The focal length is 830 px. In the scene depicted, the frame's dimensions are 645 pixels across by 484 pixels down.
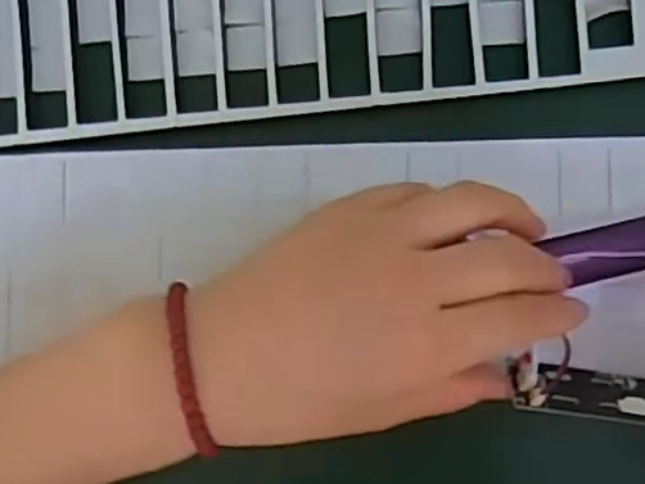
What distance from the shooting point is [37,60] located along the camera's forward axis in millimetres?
395

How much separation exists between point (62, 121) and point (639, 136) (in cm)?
26.1

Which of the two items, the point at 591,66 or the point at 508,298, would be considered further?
the point at 591,66

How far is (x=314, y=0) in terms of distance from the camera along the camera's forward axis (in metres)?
0.386

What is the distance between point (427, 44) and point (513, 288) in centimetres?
13.9

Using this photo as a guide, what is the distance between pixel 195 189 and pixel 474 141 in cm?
12.7

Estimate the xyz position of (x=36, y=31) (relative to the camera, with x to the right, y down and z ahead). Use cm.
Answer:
(-13.4, -9.8, 39.8)

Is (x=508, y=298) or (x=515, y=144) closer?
(x=508, y=298)

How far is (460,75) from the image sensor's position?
1.231 feet

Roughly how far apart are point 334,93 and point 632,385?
0.183m

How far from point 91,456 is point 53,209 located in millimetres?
136

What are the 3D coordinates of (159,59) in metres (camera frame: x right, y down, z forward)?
(-0.075, -0.084, 0.388)

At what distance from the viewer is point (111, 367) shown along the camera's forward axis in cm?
28.2

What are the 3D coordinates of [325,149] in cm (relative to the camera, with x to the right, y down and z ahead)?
(0.2, -4.1, 37.4)

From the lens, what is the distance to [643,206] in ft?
1.184

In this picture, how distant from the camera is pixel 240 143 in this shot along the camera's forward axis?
0.380m

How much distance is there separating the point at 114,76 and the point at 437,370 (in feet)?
0.706

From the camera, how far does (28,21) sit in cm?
39.8

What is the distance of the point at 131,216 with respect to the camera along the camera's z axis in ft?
1.243

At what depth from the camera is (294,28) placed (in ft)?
1.264

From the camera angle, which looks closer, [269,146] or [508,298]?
[508,298]
